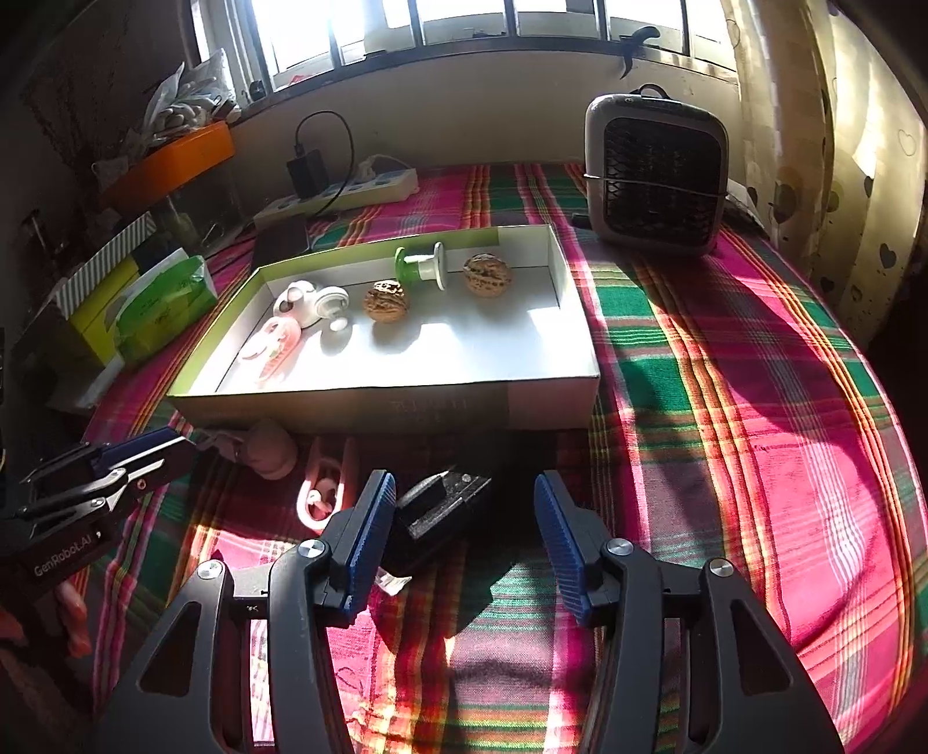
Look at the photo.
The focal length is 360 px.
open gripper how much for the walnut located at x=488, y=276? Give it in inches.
The width of the walnut located at x=488, y=276 is 1.2 inches.
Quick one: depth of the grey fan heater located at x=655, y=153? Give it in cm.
The z-distance from the camera to the grey fan heater located at x=655, y=153 is 19.1 centimeters.
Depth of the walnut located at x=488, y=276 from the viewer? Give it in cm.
Along the camera's viewing axis, the walnut located at x=488, y=276 is 21.8 centimeters out.
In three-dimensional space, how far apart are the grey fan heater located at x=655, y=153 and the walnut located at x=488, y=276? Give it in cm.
The distance from the grey fan heater located at x=655, y=153 to the walnut located at x=488, y=276 is 16.4 centimeters.
